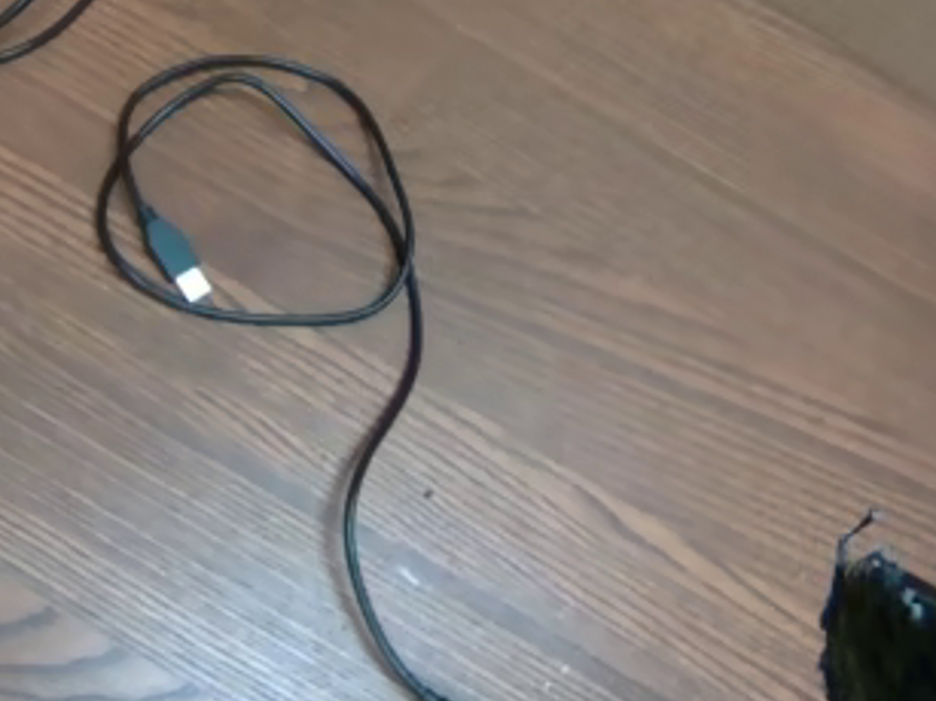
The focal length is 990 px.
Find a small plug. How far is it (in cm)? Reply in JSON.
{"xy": [172, 254], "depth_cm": 45.5}
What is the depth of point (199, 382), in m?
0.439
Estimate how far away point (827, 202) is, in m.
0.597
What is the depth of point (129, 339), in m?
0.439
